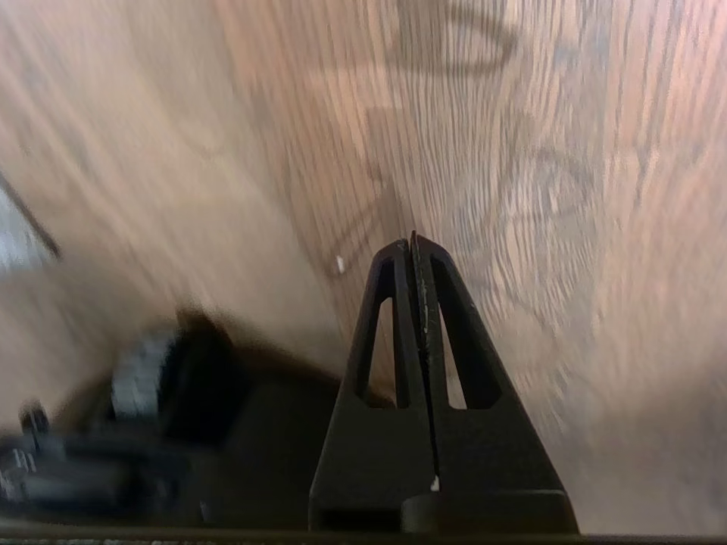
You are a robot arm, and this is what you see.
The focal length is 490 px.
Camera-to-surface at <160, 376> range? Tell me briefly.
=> The depth is 463 millimeters.
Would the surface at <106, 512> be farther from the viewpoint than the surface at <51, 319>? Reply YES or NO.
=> NO.
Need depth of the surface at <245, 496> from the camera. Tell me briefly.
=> It's about 381 millimeters away.
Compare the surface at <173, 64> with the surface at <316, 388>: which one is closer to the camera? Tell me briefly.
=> The surface at <173, 64> is nearer the lens.
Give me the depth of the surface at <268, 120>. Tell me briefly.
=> Around 369 millimeters.
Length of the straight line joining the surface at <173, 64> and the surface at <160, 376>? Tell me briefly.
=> 280 millimeters
